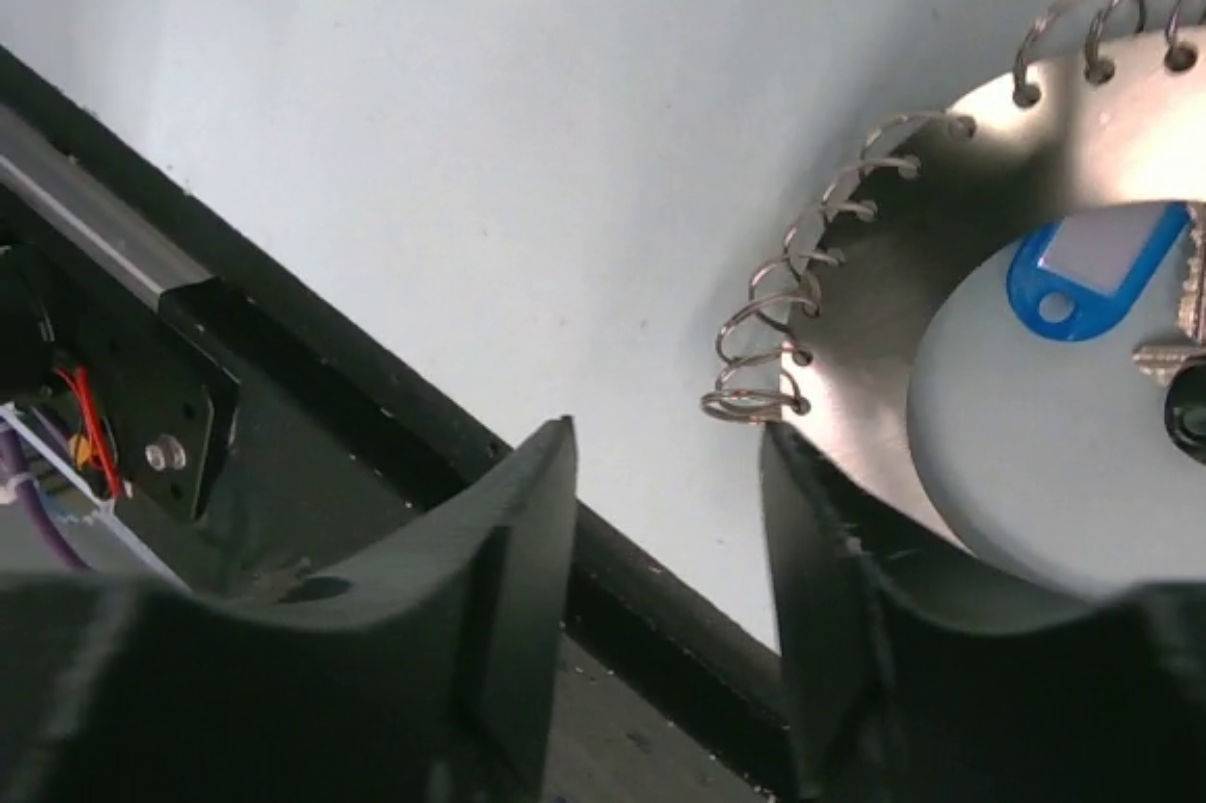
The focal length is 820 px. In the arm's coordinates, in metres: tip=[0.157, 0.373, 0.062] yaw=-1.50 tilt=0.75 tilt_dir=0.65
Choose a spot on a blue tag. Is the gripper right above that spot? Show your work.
Blue tag: at (1078, 273)
Going straight down, the gripper lands at: (756, 373)
Gap right in the picture ≈ 0.064 m
Gap up in the picture ≈ 0.029 m
Picture right, in the arm's axes = (cos(yaw), sin(yaw)) = (cos(-1.50), sin(-1.50)) = (0.071, -0.997)
Picture up, in the arm's axes = (-sin(yaw), cos(yaw)) = (0.997, 0.071)
Move = gap right · picture right + gap up · picture up = 0.064 · (0.071, -0.997) + 0.029 · (0.997, 0.071) = (0.033, -0.062) m
Goal = tip + move = (0.157, 0.373) + (0.033, -0.062) = (0.190, 0.311) m
Length of the move = √(0.033² + (-0.062)²) = 0.070 m
Lined up (within 0.02 m)? 0.070 ≥ 0.02, so no
